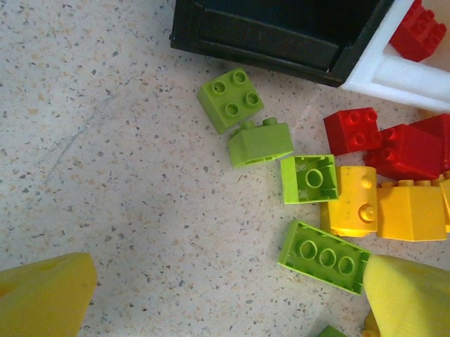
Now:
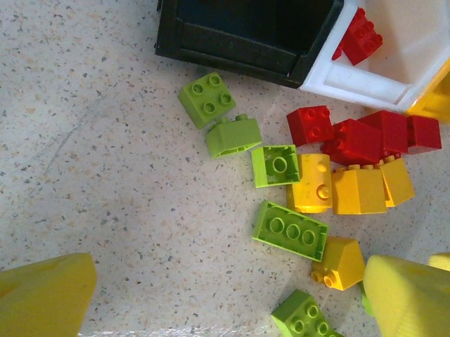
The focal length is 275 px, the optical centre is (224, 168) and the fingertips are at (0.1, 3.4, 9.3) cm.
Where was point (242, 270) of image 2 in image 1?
[264, 300]
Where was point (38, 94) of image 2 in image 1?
[42, 93]
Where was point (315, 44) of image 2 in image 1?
[363, 33]
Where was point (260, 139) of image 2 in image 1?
[291, 147]
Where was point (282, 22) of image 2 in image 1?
[321, 9]
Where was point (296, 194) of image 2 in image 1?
[333, 214]
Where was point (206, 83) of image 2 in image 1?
[229, 81]
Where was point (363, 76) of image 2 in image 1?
[423, 73]
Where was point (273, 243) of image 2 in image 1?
[303, 271]
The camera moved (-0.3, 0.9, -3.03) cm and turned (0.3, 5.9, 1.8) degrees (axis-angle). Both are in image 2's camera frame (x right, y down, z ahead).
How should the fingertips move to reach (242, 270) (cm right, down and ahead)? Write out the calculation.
Same point in image 1: (264, 300)
Lens distortion: small
Corrected for the turn = (264, 300) rotated by (-0.3, -5.9, -1.8) degrees = (240, 300)
Parallax in y = 300 - 270 = 30 px
Pixels from centre = 300 - 168 = 132 px
Depth = (focal length * move down - pixels from centre * move ahead) / parallax = (275 * 0.9 - 132 * (-3.03)) / 30 = (247.5 - (-399.96)) / 30 = 647.46 / 30 = 21.6 cm
Right of the camera = (x - centre x) * depth / focal length = (242 - 224) * 21.6 / 275 = 1.4 cm
Down from the camera = (y - centre y) * depth / focal length = (270 - 168) * 21.6 / 275 = 8.0 cm
Offset = (right, down, depth) - fingertips = (1.4, 8.0, 21.6) - (0.1, 3.4, 9.3) = (1.3, 4.6, 12.3) cm
Between the fingers? no
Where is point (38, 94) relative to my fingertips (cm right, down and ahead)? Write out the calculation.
Same point in image 1: (42, 93)
Lens distortion: small
Corrected for the turn = (42, 93) rotated by (-0.3, -5.9, -1.8) degrees = (-4, 95)
Parallax in x = -4 - 38 = -42 px
Pixels from centre = -4 - 224 = -228 px
Depth = (focal length * move right - pixels from centre * move ahead) / parallax = (275 * (-0.3) - (-228) * (-3.03)) / (-42) = (-82.5 - 690.84) / (-42) = -773.34 / (-42) = 18.4 cm
Right of the camera ≈ -12.7 cm
Down from the camera ≈ -5.0 cm
Offset = (right, down, depth) - fingertips = (-12.7, -5.0, 18.4) - (0.1, 3.4, 9.3) = (-12.8, -8.4, 9.1) cm
Between the fingers? no
